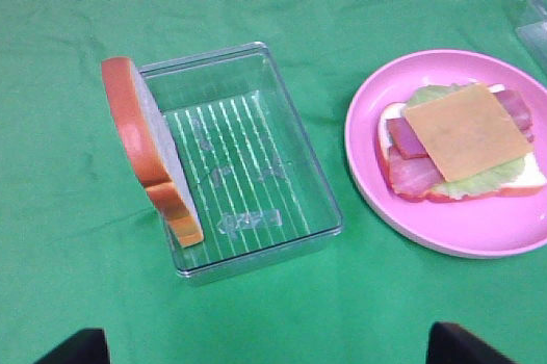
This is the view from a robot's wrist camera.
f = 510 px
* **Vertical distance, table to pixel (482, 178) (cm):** 3.0
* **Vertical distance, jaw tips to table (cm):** 27.5
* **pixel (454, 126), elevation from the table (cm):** 3.9
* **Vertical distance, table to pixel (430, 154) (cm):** 3.8
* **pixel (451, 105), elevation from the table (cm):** 3.8
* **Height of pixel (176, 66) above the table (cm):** 4.3
